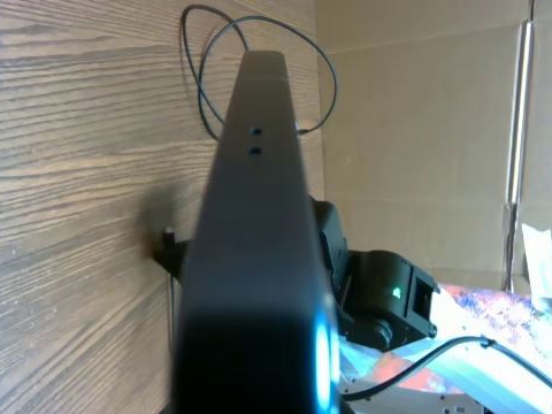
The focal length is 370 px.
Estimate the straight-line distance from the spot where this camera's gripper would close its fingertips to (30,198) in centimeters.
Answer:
29.7

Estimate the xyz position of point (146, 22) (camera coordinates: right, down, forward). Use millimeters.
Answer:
(-151, -216, 423)

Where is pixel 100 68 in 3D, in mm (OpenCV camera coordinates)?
(-180, -142, 368)

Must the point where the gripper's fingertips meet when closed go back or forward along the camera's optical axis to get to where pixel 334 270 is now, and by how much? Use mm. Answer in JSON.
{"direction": "forward", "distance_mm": 231}

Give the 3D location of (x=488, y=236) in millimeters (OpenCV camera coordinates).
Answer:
(499, 69, 923)

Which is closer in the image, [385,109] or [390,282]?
[390,282]

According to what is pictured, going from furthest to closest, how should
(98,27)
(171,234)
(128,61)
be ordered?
(171,234) → (128,61) → (98,27)

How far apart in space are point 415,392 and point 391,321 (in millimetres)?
196

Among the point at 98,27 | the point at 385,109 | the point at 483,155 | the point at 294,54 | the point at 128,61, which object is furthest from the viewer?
the point at 385,109

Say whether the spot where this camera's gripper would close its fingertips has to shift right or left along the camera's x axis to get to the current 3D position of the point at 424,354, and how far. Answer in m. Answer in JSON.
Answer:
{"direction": "right", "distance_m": 0.142}

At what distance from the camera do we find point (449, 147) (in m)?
0.911

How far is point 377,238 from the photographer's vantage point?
3.394 feet

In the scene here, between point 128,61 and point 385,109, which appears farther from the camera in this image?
point 385,109

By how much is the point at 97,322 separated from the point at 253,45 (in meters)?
0.516

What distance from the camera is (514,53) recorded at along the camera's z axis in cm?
81.8

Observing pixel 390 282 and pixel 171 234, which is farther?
pixel 171 234

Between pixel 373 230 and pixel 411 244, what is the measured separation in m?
0.100

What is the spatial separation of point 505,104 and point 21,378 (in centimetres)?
97.0

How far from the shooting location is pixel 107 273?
384 mm

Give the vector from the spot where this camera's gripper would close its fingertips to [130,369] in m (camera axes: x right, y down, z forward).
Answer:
(-0.159, 0.154, 0.322)

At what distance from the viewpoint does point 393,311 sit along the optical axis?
0.322 meters

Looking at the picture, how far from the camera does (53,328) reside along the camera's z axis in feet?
1.079

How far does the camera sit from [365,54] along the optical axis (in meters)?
0.937

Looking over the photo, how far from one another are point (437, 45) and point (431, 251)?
491 millimetres

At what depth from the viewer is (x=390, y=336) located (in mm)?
328

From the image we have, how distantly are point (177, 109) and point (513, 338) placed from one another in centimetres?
97.1

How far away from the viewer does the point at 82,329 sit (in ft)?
1.173
